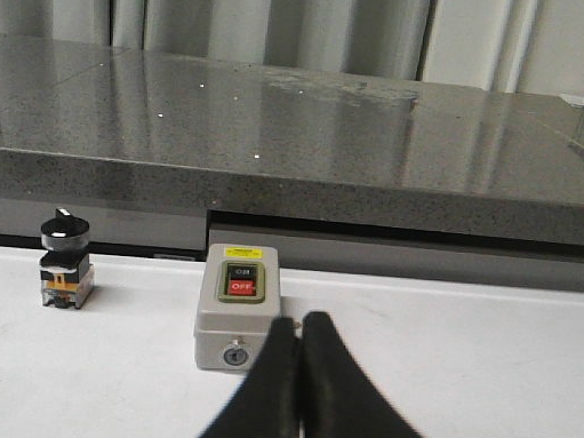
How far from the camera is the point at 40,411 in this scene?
350 mm

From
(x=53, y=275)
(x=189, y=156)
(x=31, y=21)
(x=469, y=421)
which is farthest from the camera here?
(x=31, y=21)

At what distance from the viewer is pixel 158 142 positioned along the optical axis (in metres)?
0.556

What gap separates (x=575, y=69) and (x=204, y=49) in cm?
73.9

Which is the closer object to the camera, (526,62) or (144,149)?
(144,149)

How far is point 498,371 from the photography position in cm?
44.2

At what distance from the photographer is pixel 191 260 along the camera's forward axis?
0.548 meters

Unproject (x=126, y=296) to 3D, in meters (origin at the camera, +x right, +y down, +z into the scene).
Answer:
(-0.138, 0.065, 0.474)

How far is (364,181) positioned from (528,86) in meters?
0.771

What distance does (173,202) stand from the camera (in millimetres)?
508

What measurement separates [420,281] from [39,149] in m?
0.372

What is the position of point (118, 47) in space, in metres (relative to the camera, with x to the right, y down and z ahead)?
(-0.326, -0.322, 1.056)

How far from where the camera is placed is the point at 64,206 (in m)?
0.512

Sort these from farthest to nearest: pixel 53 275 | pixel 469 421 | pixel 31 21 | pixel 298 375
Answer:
pixel 31 21 → pixel 53 275 → pixel 469 421 → pixel 298 375

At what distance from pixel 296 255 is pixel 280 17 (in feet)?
2.228

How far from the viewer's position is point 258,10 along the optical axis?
105.8 centimetres

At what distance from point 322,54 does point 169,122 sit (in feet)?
1.912

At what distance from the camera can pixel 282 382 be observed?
86 millimetres

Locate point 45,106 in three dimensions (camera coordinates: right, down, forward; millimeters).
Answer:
(-272, -124, 625)

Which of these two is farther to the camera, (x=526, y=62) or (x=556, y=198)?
(x=526, y=62)

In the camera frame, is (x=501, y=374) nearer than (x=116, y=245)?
Yes

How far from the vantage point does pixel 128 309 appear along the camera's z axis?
0.457 metres

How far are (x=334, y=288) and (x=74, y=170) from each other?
25.4cm
